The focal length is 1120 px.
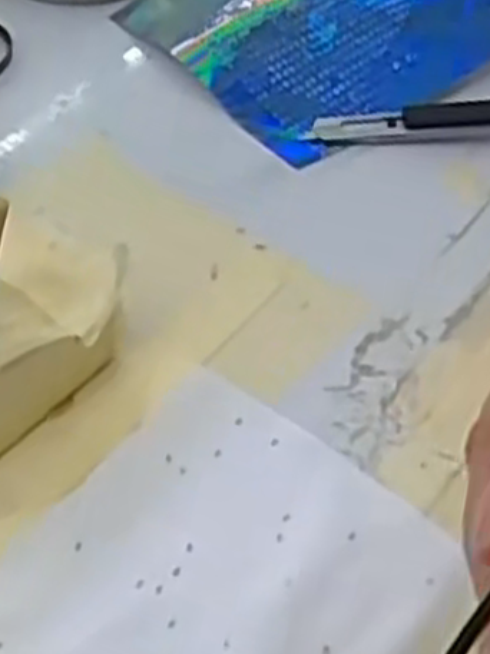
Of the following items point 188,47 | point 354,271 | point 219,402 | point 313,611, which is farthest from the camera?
point 188,47

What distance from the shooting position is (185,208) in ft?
1.131

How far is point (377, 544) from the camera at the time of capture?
273 millimetres

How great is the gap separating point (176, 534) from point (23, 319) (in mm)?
63

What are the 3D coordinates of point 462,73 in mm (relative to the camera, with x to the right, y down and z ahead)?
(75, -89, 399)

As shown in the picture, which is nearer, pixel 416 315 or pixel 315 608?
pixel 315 608

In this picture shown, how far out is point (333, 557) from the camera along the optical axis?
0.883 ft

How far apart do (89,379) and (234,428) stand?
0.040 metres

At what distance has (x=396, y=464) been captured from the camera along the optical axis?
293 millimetres

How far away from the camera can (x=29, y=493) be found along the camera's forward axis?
0.270 metres

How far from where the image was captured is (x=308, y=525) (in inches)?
10.79

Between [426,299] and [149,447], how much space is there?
96 millimetres

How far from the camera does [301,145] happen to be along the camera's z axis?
14.65 inches

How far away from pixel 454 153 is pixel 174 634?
0.196 metres

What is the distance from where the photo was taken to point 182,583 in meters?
0.260

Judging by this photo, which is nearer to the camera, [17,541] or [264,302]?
[17,541]

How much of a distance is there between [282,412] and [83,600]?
7.4 cm

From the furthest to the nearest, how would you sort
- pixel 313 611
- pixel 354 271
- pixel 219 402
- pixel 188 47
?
pixel 188 47 > pixel 354 271 > pixel 219 402 > pixel 313 611

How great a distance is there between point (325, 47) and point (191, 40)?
0.048 m

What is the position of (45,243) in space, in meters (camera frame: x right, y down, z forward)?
(-0.051, -0.021, 0.283)

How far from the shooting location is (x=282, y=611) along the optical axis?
0.256m

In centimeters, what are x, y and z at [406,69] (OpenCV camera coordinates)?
(5.6, -9.0, 39.8)

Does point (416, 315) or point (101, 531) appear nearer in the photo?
point (101, 531)
